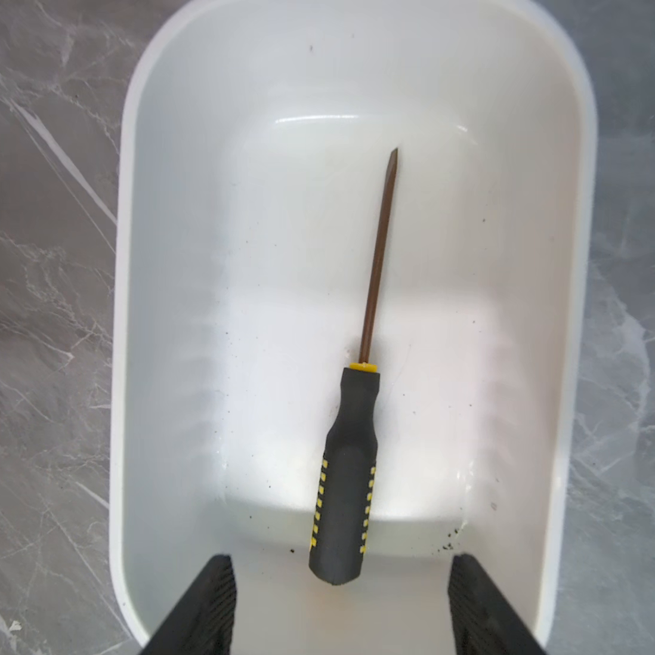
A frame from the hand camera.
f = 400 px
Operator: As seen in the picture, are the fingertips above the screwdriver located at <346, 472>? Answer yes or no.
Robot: No.
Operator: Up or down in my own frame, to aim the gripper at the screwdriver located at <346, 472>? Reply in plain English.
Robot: In the gripper's own frame, pointing straight at the screwdriver located at <346, 472> requires the gripper to move down.
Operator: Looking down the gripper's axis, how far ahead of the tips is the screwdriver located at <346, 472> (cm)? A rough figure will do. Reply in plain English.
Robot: The forward distance from the fingertips along the tool axis to the screwdriver located at <346, 472> is 7 cm.
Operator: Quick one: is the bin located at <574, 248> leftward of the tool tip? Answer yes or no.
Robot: No
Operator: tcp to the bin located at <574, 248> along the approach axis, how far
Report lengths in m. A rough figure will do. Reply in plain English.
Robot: The approach-axis offset between the TCP and the bin located at <574, 248> is 0.07 m.
